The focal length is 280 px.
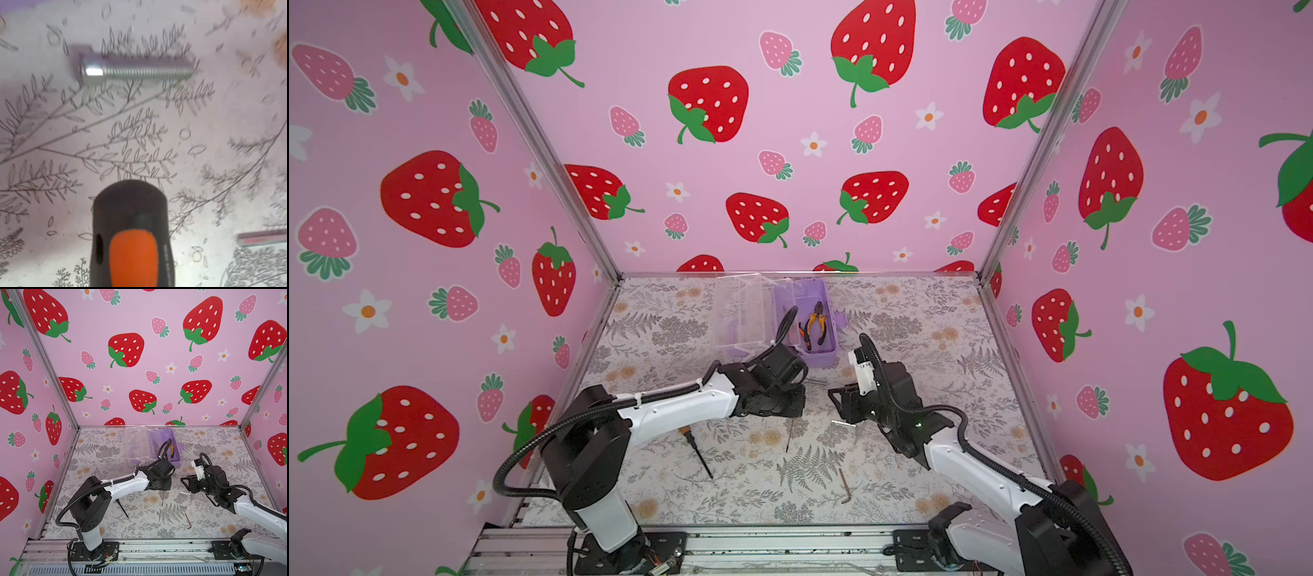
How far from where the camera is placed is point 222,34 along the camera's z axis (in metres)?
0.171

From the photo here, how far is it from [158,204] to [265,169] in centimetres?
12.1

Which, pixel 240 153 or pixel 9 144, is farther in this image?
pixel 240 153

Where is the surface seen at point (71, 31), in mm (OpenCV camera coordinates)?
(-37, -52, 145)

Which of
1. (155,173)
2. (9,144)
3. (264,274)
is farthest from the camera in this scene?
(264,274)

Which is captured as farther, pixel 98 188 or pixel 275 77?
pixel 275 77

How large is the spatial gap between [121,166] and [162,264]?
0.261 ft

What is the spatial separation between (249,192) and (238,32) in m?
0.090

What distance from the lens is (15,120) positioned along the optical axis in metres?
0.136

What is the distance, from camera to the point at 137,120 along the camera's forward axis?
15.5cm

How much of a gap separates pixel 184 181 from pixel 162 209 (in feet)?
0.274

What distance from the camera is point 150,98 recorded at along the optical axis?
0.157 metres

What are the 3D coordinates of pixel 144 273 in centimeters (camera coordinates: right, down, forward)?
(0.0, 3.3, 7.3)

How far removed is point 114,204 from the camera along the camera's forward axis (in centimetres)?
7.7

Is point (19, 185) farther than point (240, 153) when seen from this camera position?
No

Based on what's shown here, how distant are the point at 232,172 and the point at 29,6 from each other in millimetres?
138

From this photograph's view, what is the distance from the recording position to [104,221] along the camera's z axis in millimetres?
77

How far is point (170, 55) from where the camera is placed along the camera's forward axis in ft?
0.527

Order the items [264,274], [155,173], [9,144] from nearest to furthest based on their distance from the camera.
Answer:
[9,144]
[155,173]
[264,274]

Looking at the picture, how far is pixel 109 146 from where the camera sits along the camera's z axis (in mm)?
150

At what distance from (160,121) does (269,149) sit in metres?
0.074

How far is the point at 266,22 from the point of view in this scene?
0.589ft

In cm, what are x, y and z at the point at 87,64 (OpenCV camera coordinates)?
(-2.7, -3.4, 13.5)
